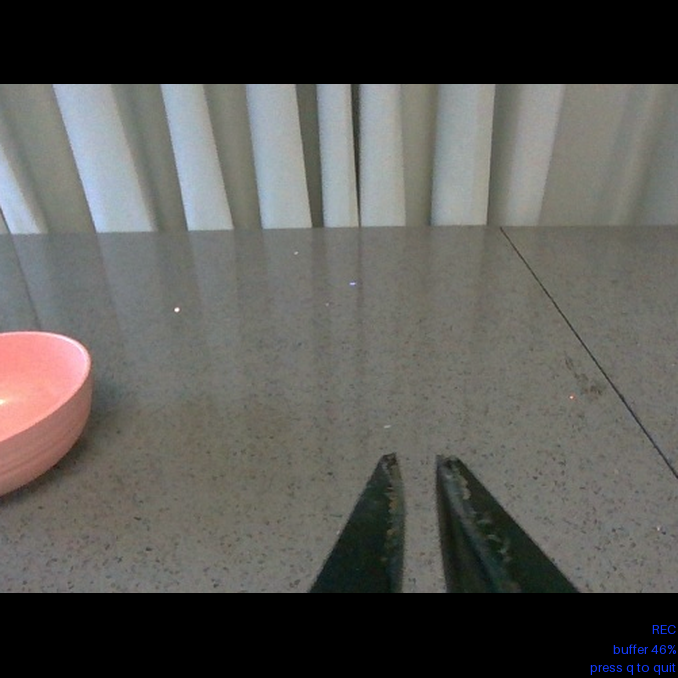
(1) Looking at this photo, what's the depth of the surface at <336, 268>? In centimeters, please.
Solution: about 59.8 cm
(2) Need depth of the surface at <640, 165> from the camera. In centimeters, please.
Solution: about 71.0 cm
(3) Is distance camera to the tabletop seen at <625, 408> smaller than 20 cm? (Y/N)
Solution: N
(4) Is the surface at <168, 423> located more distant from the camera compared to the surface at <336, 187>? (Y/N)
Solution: N
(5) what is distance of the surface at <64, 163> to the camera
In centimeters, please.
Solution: about 73.1 cm
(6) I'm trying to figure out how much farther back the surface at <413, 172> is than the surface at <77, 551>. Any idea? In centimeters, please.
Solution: about 42.4 cm
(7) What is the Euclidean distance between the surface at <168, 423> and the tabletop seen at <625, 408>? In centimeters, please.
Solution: about 31.6 cm
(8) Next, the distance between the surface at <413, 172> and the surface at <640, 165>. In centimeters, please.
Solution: about 30.9 cm
